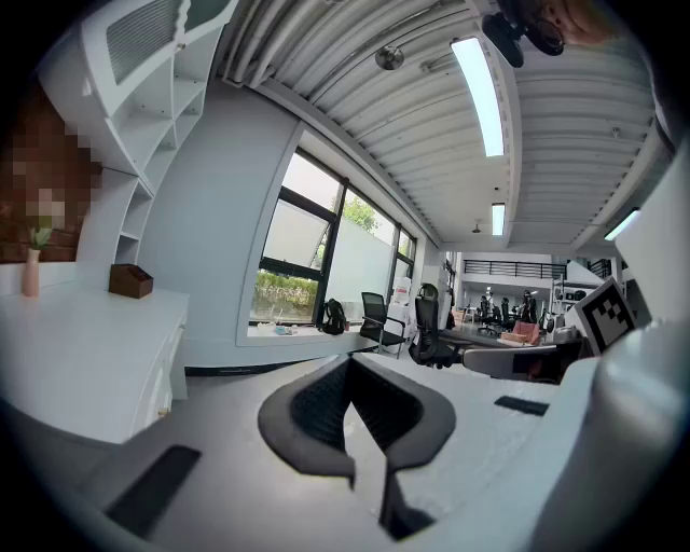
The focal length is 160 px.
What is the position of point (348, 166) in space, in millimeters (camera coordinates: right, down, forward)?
(30, -1499, 2021)

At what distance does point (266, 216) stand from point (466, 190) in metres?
2.966

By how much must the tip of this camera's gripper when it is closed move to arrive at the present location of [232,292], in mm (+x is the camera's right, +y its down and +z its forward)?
(-953, 100, 1074)

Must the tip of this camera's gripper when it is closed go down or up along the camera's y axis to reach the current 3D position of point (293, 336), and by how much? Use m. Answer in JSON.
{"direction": "down", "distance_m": 0.598}

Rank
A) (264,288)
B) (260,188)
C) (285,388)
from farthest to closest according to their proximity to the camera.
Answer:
(264,288) → (260,188) → (285,388)

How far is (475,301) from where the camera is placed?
3874 mm

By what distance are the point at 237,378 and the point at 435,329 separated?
191.1cm

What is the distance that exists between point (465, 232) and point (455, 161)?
235.7cm

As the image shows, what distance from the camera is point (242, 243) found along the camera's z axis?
1.215 meters

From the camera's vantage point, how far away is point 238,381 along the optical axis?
1.137 metres

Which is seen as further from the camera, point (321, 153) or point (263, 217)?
point (321, 153)

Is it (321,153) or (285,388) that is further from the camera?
(321,153)

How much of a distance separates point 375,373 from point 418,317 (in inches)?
72.48

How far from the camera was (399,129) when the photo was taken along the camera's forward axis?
5.054ft

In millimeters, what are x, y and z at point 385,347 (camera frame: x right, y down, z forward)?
(641, 1216, 2517)

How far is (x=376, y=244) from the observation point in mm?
2949

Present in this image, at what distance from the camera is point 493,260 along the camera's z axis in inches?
135.23

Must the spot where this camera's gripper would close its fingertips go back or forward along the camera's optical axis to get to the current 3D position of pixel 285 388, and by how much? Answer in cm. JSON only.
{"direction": "back", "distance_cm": 4.8}

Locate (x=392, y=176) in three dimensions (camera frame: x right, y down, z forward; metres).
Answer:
(0.772, -1.637, 2.421)

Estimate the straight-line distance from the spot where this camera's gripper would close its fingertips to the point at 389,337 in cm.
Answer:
208.3

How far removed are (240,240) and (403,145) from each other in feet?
7.334

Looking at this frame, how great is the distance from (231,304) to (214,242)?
0.525m

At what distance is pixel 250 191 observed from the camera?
1213 millimetres

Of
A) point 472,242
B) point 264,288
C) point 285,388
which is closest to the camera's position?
point 285,388

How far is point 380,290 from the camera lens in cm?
307.9

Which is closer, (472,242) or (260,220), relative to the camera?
(260,220)

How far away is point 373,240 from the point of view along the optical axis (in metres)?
2.877
